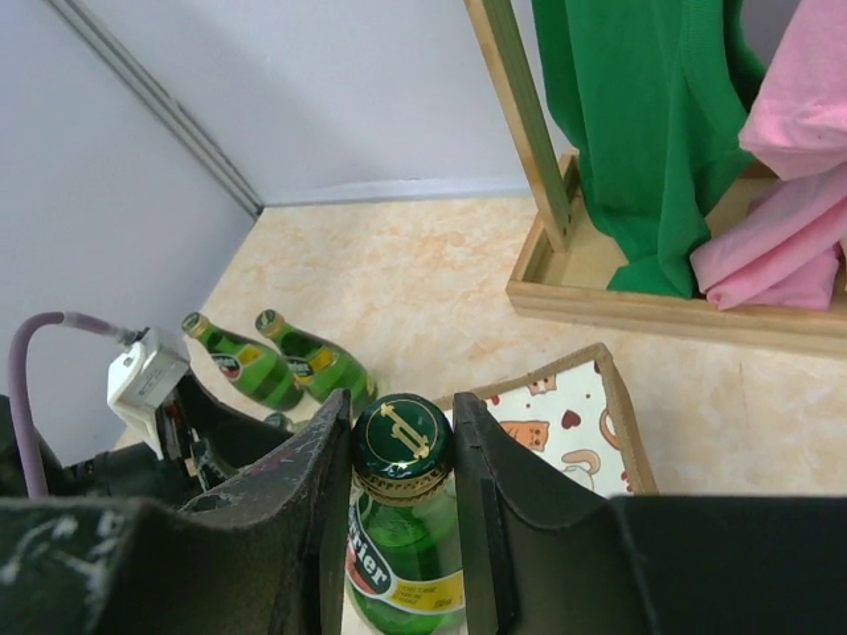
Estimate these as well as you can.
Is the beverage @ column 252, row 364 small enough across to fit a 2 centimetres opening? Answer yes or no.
No
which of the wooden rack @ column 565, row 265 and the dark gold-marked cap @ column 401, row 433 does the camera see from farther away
wooden rack
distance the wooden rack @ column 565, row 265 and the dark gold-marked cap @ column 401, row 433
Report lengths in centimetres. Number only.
54
